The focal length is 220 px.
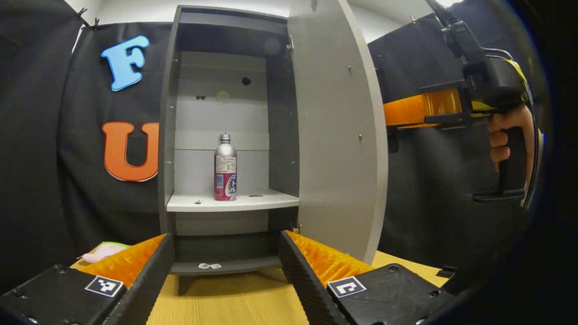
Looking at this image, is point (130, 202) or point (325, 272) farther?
point (130, 202)

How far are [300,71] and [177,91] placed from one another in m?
0.432

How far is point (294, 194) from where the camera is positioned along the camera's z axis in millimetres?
598

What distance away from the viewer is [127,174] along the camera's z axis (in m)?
0.688

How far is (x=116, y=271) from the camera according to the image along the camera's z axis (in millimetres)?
71

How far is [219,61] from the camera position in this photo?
27.81 inches

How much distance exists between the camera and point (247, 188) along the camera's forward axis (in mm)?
747

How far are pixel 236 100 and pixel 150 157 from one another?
44.4 centimetres

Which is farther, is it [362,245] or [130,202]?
[130,202]

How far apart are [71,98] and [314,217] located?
111.7 centimetres

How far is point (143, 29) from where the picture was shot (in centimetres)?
73.3

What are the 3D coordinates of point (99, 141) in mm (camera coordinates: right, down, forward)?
(-780, -81, 630)

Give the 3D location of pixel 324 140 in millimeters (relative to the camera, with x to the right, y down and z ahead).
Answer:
(78, -51, 455)

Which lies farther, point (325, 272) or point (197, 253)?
point (197, 253)

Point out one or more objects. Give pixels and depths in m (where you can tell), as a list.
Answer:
- red-and-white label (225,167): 0.508 m
- dark grey cabinet (172,119)
- white shelf (241,202): 0.505 m

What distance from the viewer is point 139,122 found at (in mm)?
725

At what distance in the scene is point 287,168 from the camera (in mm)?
642

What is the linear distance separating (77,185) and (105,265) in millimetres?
930
